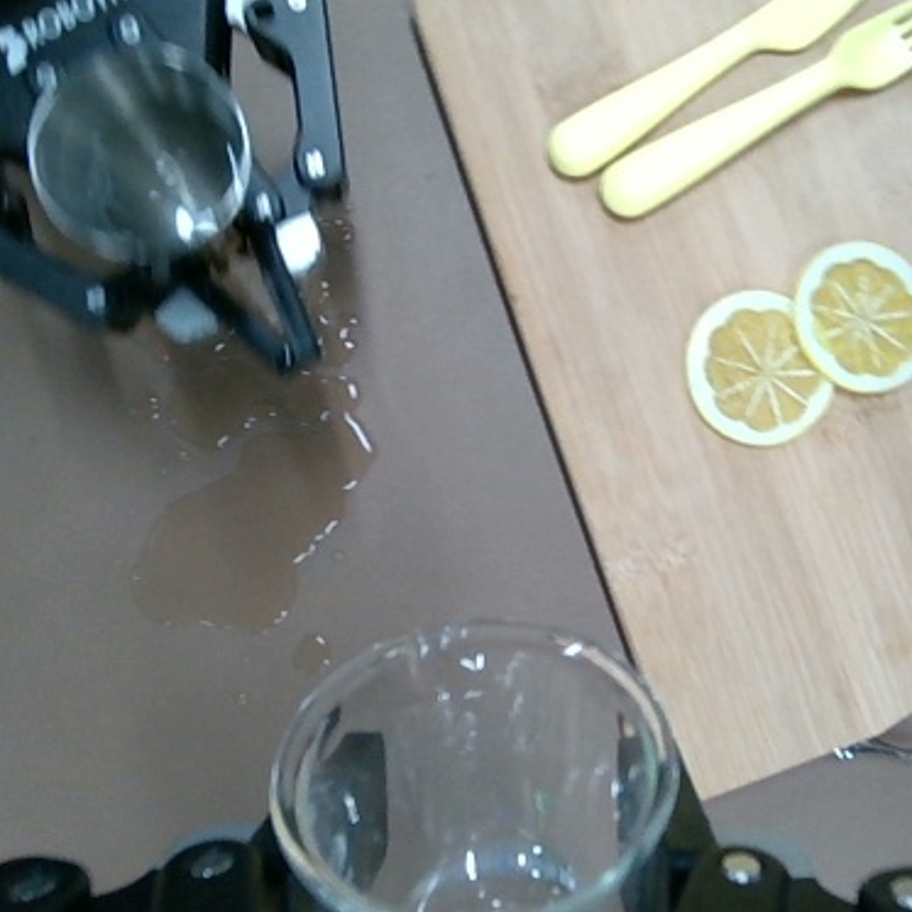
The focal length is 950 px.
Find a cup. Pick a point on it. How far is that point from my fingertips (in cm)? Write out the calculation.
Where the fingertips would meet: at (508, 784), depth ≈ 16.4 cm
Cup: at (475, 778), depth ≈ 15.9 cm
Forward = object depth - fingertip depth = 15.9 - 16.4 = -0.5 cm
Right of the fingertips ≈ -0.5 cm
Down from the fingertips ≈ -0.3 cm
Straight-line distance = √(forward² + right² + down²) = √((-0.5)² + (-0.5)² + (-0.3)²) = 0.8 cm
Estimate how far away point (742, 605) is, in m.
0.36
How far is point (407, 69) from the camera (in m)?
0.38
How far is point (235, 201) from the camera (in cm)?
22.3
